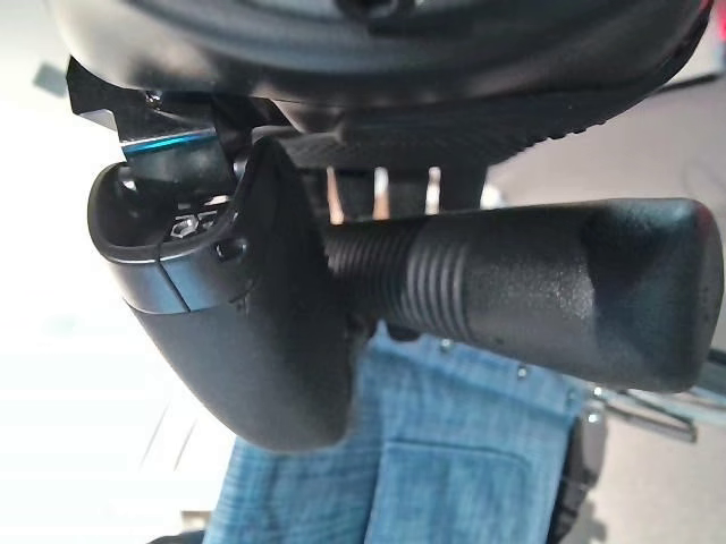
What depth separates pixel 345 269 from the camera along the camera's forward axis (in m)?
0.09

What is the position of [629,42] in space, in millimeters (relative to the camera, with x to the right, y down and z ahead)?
(40, -36, 50)

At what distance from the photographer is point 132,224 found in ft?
0.20

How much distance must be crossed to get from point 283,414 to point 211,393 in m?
0.02

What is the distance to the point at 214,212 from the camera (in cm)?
6.1

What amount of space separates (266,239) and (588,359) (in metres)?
0.06

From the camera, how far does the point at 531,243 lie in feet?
0.21

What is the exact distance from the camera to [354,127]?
61 millimetres

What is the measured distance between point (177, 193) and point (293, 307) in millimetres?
31

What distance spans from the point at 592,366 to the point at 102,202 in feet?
0.30

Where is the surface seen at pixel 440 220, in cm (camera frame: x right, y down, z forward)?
(1.9, -1.5, 8.1)

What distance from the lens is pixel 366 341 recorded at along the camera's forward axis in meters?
0.11

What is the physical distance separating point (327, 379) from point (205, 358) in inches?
1.22

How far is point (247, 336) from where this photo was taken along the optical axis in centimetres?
6.8

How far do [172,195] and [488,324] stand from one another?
65 millimetres

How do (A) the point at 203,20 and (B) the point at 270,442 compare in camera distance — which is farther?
(B) the point at 270,442

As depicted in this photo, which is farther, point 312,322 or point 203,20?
point 312,322

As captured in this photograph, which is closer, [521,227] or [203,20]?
[203,20]

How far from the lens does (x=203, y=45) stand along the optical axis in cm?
4.4

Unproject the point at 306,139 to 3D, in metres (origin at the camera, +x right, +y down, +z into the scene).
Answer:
(-0.012, -0.030, 0.073)

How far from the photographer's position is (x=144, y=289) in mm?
59
